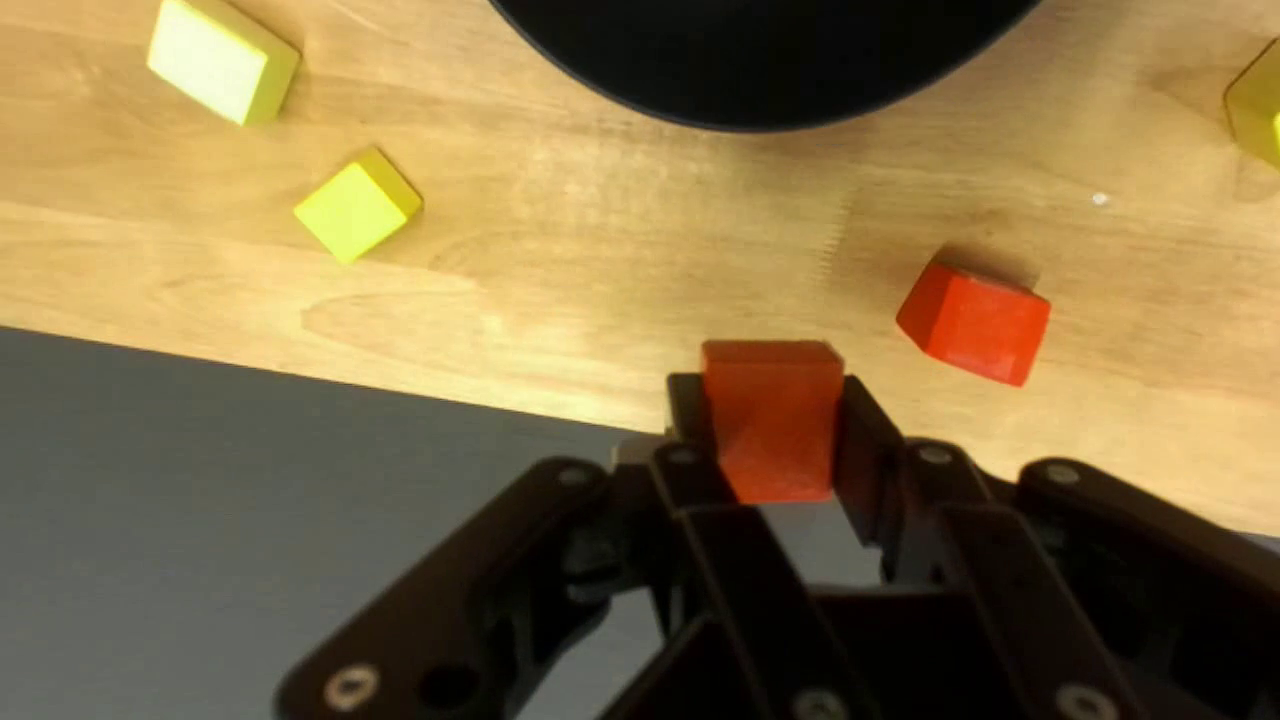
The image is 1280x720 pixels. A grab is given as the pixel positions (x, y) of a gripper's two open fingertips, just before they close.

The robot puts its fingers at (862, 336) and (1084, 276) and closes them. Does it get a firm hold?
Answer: Yes

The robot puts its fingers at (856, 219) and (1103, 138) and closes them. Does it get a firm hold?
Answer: No

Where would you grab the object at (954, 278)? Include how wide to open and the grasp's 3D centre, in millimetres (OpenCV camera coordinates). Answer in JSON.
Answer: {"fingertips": [[892, 259], [1041, 351]], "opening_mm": 74, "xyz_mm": [126, -23, 284]}

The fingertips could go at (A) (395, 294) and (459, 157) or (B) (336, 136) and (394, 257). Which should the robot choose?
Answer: B

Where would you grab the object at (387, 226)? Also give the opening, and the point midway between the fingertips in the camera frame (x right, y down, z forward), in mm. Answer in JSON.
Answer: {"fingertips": [[319, 147], [411, 249]], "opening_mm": 50, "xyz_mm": [-109, -65, 291]}

